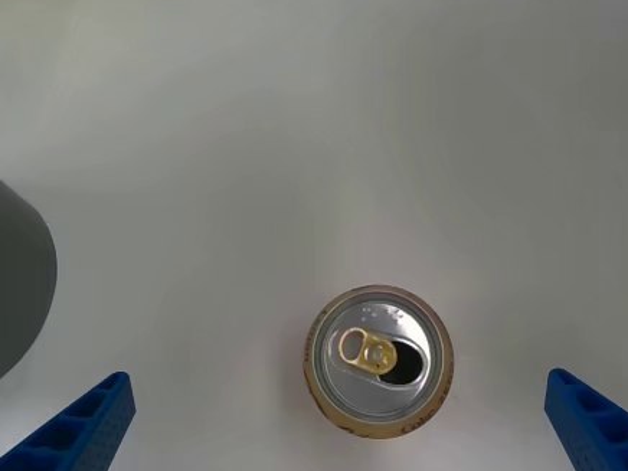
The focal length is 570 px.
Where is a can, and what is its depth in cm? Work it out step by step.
Pixel: (375, 359)
Edges: (378, 285), (378, 437)
Apparent span = 437 − 285 = 152 px
Real span ≈ 6.2 cm
Distance = focal length × real span / apparent span = 570 × 6.2 / 152 = 23.2 cm
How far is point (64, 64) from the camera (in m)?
0.45
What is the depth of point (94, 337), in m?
0.37
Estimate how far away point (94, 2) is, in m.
0.47
